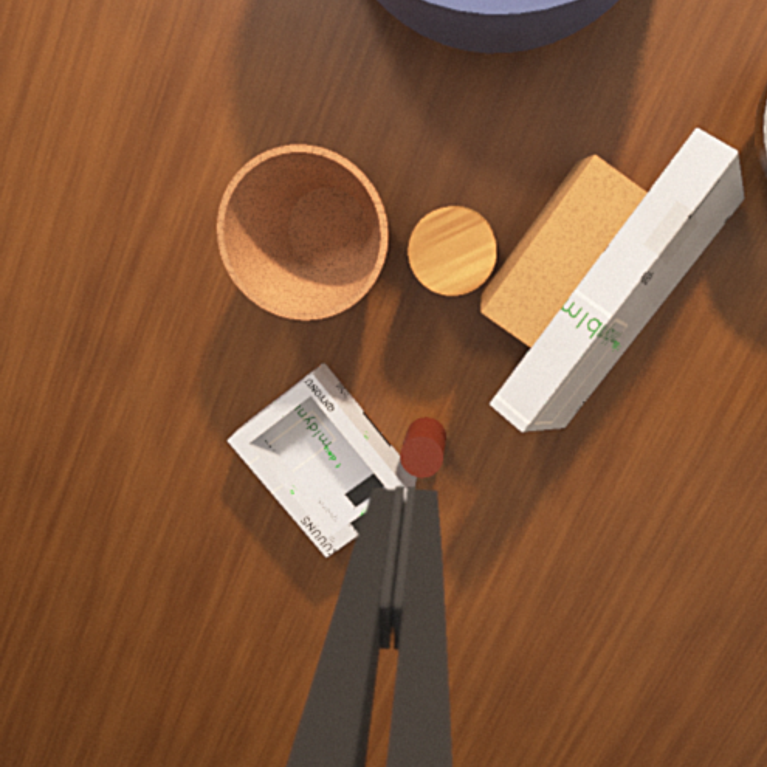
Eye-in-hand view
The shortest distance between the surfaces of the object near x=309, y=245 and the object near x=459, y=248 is 1.2 centimeters.
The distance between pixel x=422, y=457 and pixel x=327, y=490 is 7.6 centimeters.
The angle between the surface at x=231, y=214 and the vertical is 9 degrees.
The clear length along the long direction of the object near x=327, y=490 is 7.4 centimeters.
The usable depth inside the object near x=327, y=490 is 2.1 centimeters.
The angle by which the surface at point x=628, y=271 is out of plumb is 64 degrees.
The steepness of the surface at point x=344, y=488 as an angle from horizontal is 0 degrees.
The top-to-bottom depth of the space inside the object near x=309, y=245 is 6.4 centimeters.
